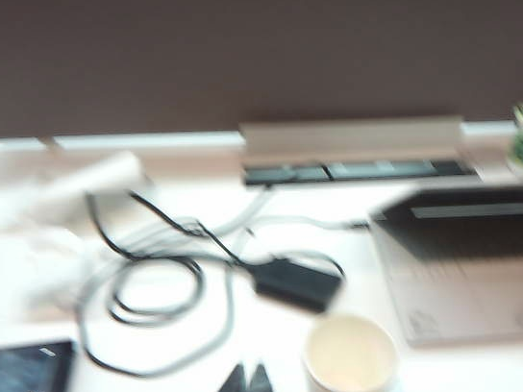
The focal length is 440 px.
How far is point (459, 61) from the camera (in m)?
0.688
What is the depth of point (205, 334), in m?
0.457
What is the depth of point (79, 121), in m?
0.714
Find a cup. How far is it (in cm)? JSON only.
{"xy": [350, 369], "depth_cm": 33.7}
